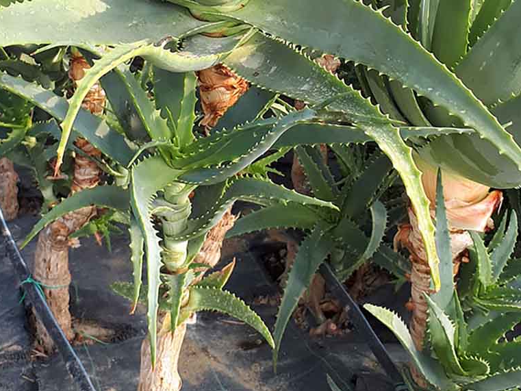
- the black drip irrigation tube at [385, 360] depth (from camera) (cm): 143
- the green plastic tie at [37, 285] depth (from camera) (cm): 151
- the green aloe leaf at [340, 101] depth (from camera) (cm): 104
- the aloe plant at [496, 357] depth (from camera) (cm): 127
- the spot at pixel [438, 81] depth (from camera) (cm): 101
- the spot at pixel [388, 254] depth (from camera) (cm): 146
